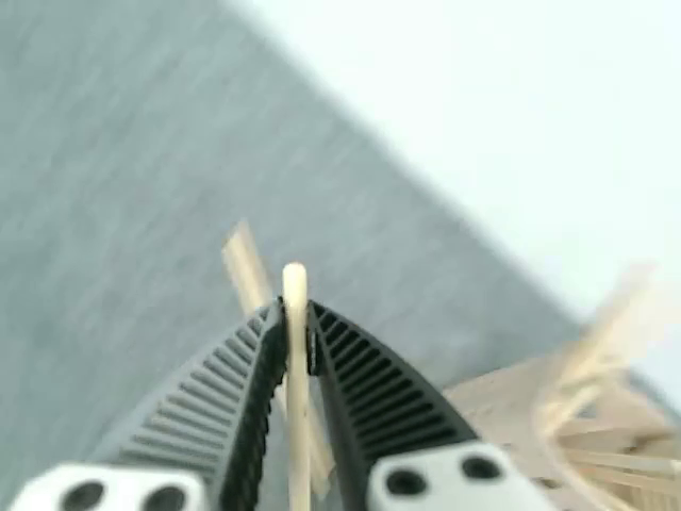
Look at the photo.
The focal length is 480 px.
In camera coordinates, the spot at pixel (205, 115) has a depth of 0.36 m.
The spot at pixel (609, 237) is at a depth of 0.41 m.
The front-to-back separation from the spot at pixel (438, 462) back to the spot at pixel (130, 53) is 0.28 m.
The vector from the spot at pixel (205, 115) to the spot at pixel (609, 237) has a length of 0.34 m.
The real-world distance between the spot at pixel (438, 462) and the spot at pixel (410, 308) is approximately 0.32 m.
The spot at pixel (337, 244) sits 0.38 m from the camera.
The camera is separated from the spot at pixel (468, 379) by 0.40 m.
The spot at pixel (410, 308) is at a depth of 0.39 m.
